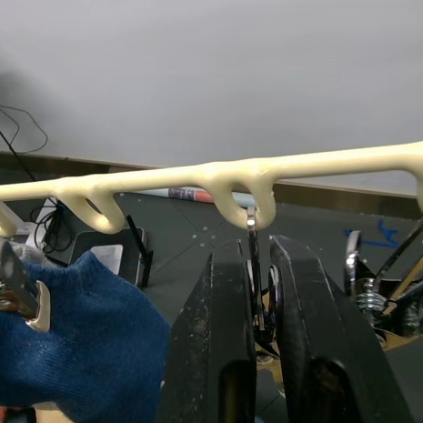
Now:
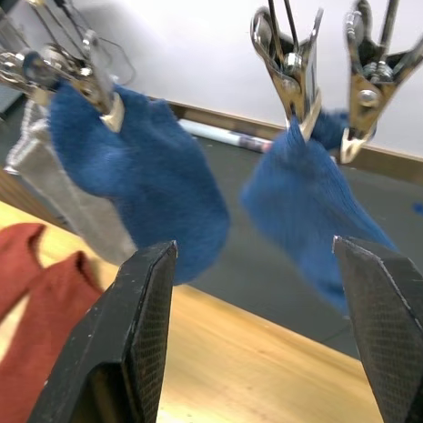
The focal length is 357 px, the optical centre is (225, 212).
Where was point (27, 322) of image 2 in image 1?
out of view
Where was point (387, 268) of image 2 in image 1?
on the gripper
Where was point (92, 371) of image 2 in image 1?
on the gripper
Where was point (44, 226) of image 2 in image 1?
out of view
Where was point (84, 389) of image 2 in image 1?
on the gripper
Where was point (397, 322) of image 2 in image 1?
on the gripper
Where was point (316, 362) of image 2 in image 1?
out of view
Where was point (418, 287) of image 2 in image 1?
on the gripper
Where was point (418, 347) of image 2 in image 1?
on the gripper
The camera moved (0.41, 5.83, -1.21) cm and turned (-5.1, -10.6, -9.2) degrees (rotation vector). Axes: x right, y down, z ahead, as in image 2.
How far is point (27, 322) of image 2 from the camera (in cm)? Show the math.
Same point in image 1: out of view, so can't triangulate
Depth ≈ 36.5 cm
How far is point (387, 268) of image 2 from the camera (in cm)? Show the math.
Same point in image 1: it moves with the camera, so can't triangulate
Depth ≈ 7.2 cm
